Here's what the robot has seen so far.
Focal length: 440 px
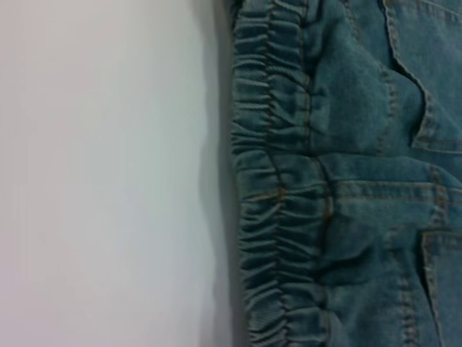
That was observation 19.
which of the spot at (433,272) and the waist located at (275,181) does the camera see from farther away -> the spot at (433,272)
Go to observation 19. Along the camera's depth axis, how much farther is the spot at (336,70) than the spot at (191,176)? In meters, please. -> 0.033 m
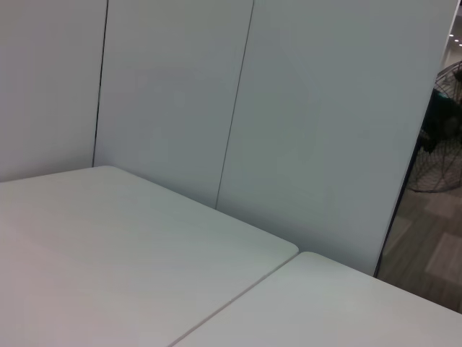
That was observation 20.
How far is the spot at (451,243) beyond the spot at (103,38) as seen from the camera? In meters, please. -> 1.691 m
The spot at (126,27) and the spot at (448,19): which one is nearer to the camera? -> the spot at (448,19)
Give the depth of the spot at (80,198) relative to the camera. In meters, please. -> 0.934 m
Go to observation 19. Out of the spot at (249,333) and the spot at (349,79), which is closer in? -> the spot at (249,333)
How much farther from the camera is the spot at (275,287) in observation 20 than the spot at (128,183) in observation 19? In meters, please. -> 0.556 m
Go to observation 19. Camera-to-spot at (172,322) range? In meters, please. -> 0.181 m
